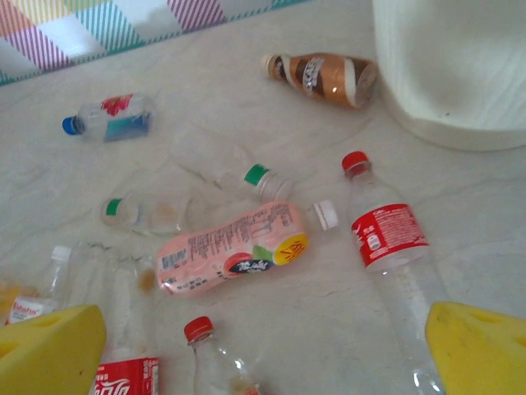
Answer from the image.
What lateral correction lines the TCP up with the brown bottle at (340, 80) in cm? No need to be exact. Answer: right 9
how far forward must the claw go to be level with the brown bottle at (340, 80)
Measure in cm. No need to be exact. Answer: 33
Left/right offset of the white cap at (325, 210) with respect to the end effector in cm? No need to be exact. Answer: right 7
Question for the scene: gripper goes 10cm ahead in its facing direction — is the white cap at (325, 210) still beyond it? Write 1 for yes and 0 for no. Answer: 1
